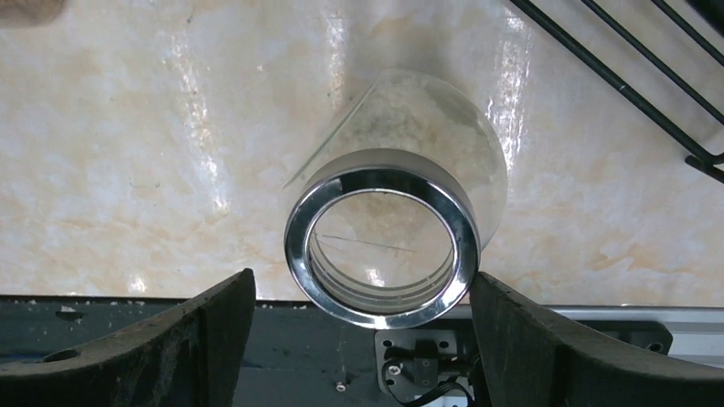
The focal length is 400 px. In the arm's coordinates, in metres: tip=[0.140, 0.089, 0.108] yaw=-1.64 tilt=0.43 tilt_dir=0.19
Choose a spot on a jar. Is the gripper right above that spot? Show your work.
Jar: at (395, 192)
Where the gripper would land: (383, 183)
Gap right in the picture ≈ 0.012 m
Gap up in the picture ≈ 0.038 m (measured in the arm's xy plane; from this camera angle, the point appears below the landing spot)
Picture right, in the arm's axes = (cos(yaw), sin(yaw)) = (cos(-1.64), sin(-1.64)) = (-0.069, -0.998)
Picture up, in the arm's axes = (-sin(yaw), cos(yaw)) = (0.998, -0.069)
Move = gap right · picture right + gap up · picture up = 0.012 · (-0.069, -0.998) + 0.038 · (0.998, -0.069) = (0.037, -0.015) m
New position = tip + move = (0.140, 0.089) + (0.037, -0.015) = (0.177, 0.074) m
Length of the move = √(0.037² + (-0.015)²) = 0.040 m
Lined up (within 0.02 m)? 0.040 ≥ 0.02, so no
